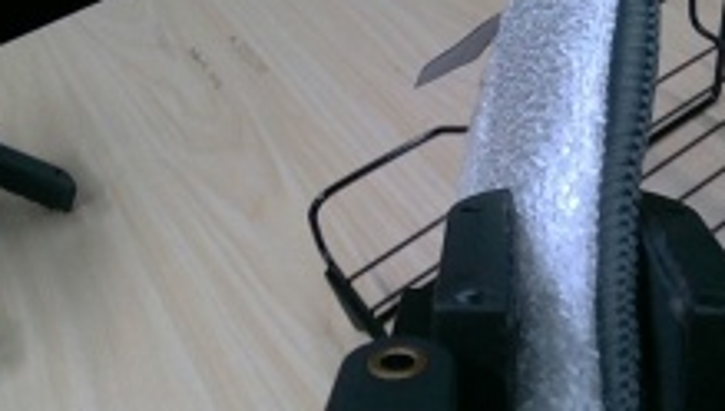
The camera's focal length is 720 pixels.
Prompt: Which is more close to camera, the surface at (425, 200) or the surface at (372, 362)?
Response: the surface at (372, 362)

Prompt: Tell me the distance from the viewpoint to the surface at (127, 114). (in mm) A rough figure will do.
Response: approx. 431 millimeters

Prompt: camera to the surface at (150, 409) distance pls
(in mm) A rough figure will do.
Response: approx. 292 millimeters

Prompt: How much distance separates the camera from the surface at (71, 150), in mm? A rough figure will do.
Response: approx. 421 millimeters

